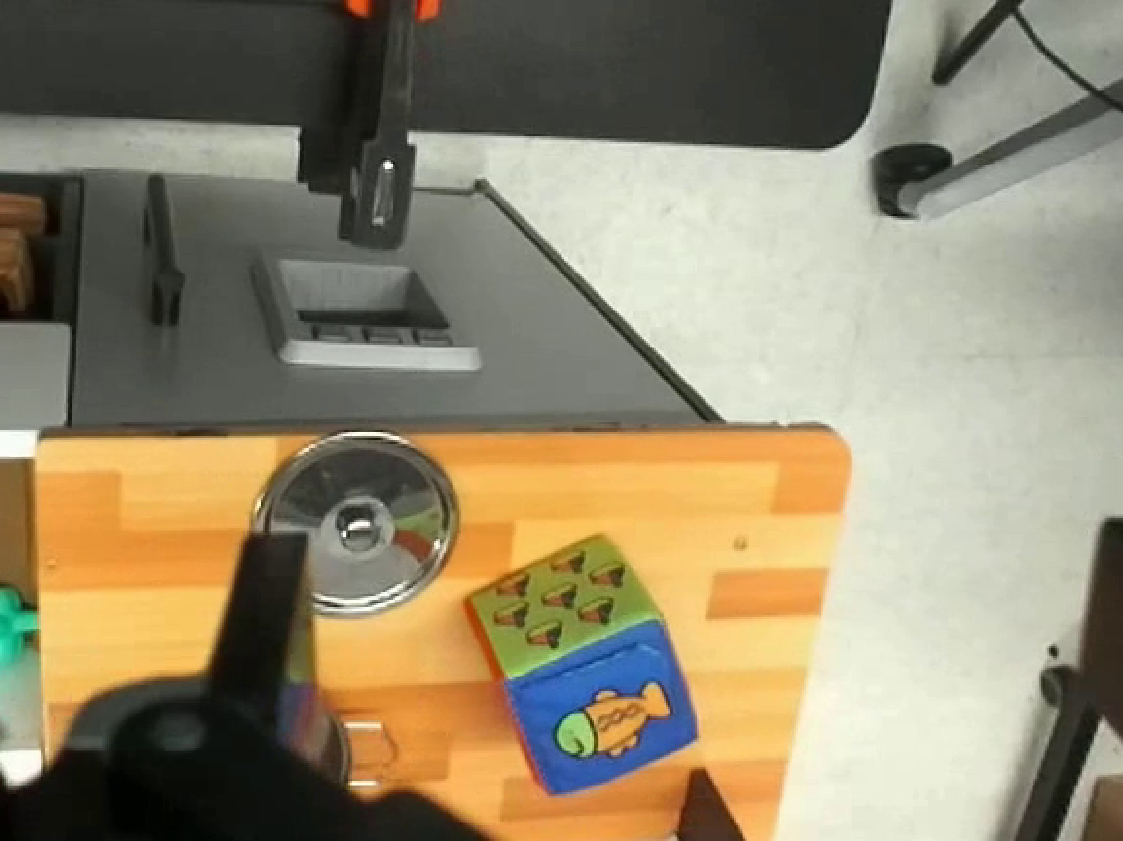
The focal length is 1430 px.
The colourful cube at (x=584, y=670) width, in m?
~0.078 m
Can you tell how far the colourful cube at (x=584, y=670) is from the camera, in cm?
~62.8 cm
